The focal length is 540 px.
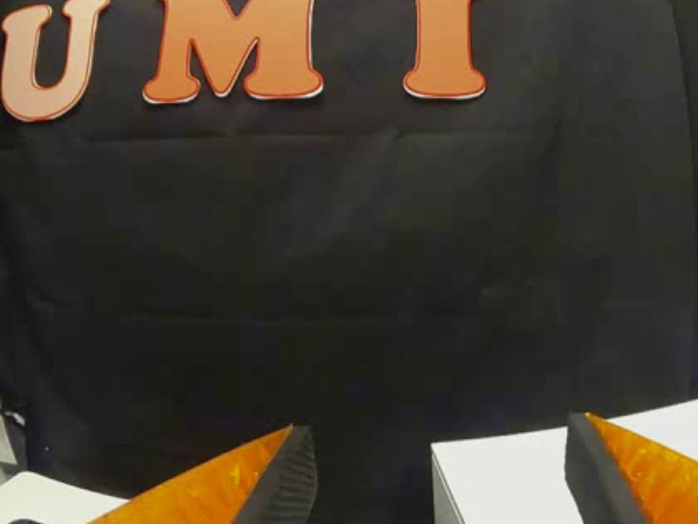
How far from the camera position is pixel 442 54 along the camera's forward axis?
3.262 feet

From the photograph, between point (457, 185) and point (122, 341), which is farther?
point (122, 341)

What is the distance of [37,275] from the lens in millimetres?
1176

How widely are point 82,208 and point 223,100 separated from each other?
0.42 metres

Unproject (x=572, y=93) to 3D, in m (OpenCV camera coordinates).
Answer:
(0.451, -0.393, 0.997)

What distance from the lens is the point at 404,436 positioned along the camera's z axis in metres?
1.13

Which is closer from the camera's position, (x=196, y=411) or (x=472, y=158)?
(x=472, y=158)

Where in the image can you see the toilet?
[62,513]

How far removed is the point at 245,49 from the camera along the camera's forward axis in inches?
39.89

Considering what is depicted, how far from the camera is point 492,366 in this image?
108.0 cm

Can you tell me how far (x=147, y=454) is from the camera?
1.25 m

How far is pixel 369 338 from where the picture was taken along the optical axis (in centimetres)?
108.9

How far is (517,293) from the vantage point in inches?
41.49

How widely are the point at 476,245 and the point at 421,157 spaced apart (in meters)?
0.23

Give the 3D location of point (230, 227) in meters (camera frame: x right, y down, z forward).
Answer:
(-0.240, -0.076, 1.075)

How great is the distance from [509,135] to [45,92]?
1048 millimetres

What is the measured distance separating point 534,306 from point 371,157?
475mm
